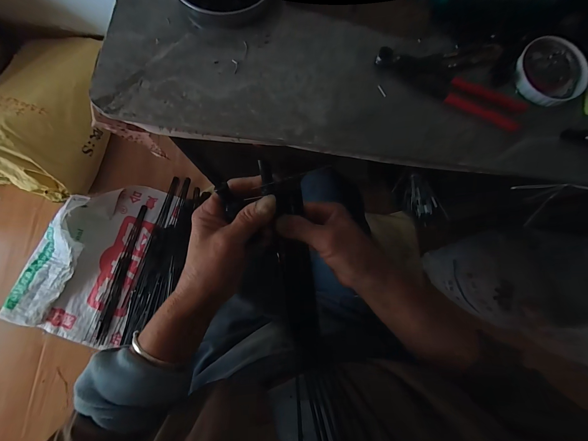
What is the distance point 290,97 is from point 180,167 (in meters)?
0.914

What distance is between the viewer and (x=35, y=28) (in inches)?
45.78

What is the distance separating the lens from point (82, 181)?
1022 millimetres

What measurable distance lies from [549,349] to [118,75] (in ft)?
3.443

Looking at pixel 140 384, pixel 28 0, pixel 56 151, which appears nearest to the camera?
pixel 140 384

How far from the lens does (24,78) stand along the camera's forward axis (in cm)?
97.3

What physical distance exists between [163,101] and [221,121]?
7.5cm

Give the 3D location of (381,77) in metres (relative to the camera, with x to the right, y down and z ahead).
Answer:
(0.113, -0.185, 0.339)

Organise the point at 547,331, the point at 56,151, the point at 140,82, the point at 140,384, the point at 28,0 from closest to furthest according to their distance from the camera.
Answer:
1. the point at 140,384
2. the point at 140,82
3. the point at 547,331
4. the point at 56,151
5. the point at 28,0

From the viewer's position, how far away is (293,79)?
337 mm

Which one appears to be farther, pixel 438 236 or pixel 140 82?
pixel 438 236

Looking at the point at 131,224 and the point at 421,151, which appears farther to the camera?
the point at 131,224

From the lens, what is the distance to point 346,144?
0.326 m

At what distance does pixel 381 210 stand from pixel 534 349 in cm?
64.8

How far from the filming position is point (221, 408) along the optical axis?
0.218 m

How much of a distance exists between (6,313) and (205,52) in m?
1.288

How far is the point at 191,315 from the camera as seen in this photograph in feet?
0.776

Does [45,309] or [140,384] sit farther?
[45,309]

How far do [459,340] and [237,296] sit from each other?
0.307 m

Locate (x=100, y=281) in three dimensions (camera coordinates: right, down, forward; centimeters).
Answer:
(-76.2, 23.9, 103.8)

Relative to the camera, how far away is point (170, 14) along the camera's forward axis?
13.48 inches

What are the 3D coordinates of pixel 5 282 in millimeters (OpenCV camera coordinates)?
(-1100, 236, 1001)

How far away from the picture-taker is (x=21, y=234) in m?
1.075
